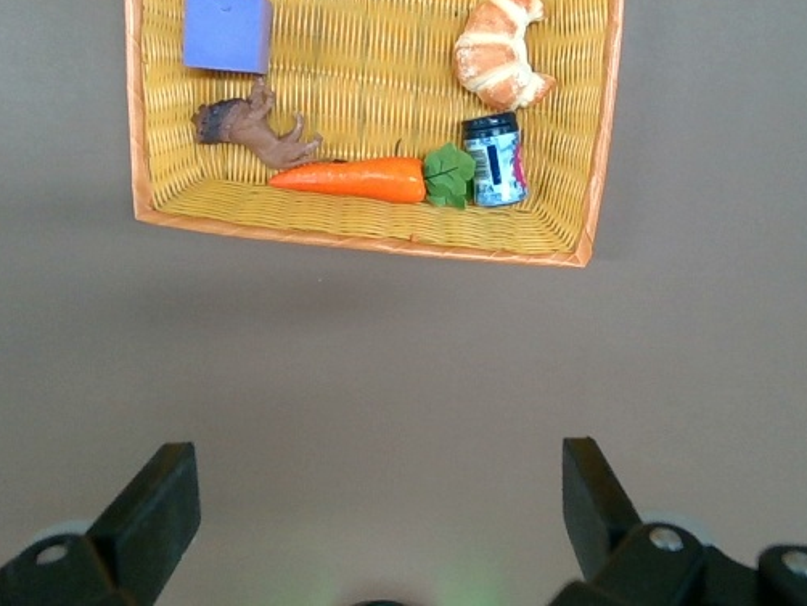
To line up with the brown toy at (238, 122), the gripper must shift left.
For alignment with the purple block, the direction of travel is left.
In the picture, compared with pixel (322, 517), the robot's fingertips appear higher.
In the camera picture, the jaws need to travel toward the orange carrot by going up.
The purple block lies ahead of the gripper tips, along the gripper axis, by 0.350 m.
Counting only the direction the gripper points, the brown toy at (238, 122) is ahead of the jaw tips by 0.388 m.
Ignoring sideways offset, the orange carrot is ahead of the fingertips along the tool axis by 0.390 m.
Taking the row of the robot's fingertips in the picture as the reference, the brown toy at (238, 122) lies above it.
